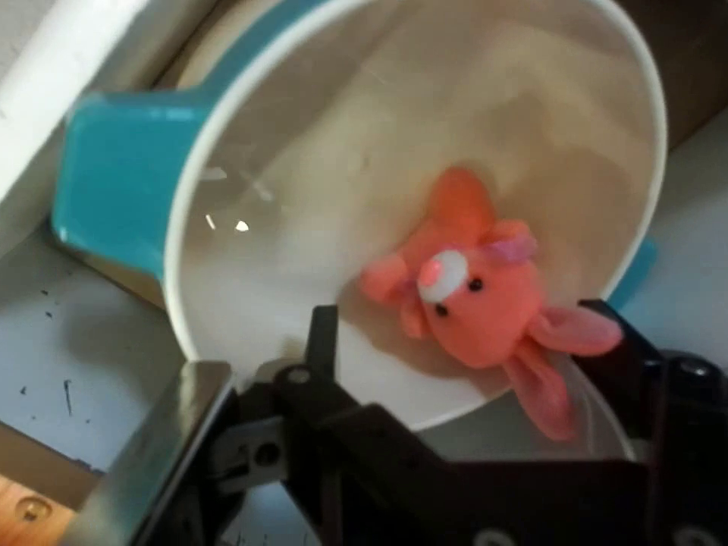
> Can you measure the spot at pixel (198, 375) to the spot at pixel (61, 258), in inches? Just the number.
4.3
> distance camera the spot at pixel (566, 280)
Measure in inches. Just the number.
7.0
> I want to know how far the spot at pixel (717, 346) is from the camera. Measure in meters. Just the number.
0.143
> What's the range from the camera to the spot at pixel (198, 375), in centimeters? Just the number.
11.4
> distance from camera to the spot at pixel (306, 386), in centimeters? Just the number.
11.1
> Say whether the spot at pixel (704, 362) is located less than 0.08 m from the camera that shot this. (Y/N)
N
